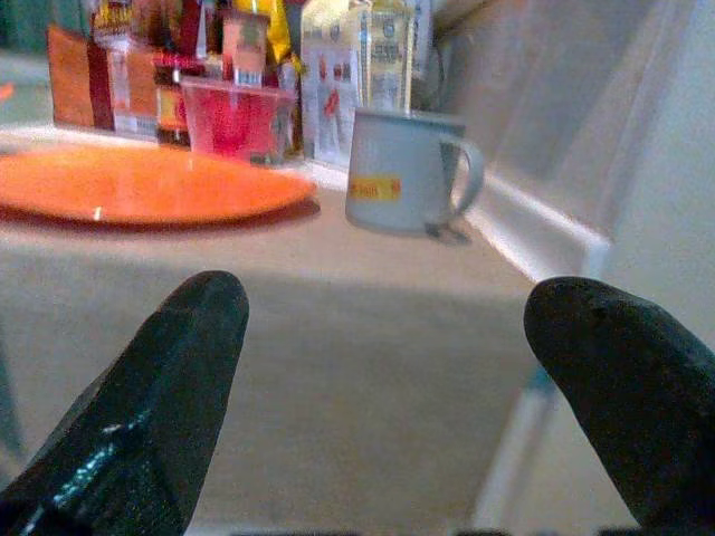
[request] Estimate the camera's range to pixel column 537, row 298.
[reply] Roughly 0.098 metres.
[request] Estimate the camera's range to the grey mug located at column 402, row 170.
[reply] Roughly 0.301 metres.
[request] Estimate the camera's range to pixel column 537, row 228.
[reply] Roughly 0.289 metres.
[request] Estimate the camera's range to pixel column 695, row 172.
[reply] Roughly 0.218 metres.
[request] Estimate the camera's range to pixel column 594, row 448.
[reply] Roughly 0.081 metres.
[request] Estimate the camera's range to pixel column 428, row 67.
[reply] Roughly 0.608 metres.
